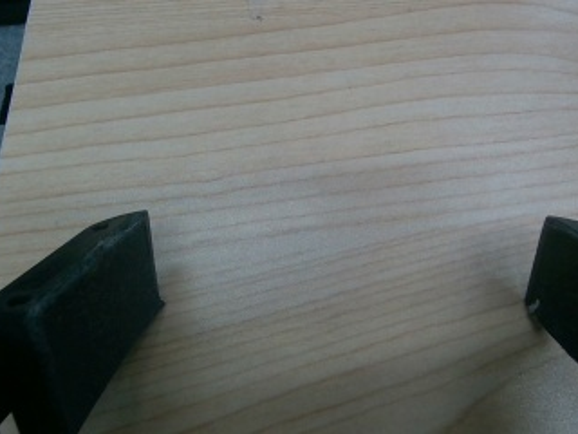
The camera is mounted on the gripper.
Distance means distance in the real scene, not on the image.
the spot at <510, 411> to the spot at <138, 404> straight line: 84 mm
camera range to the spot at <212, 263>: 103 mm
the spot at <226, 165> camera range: 116 mm
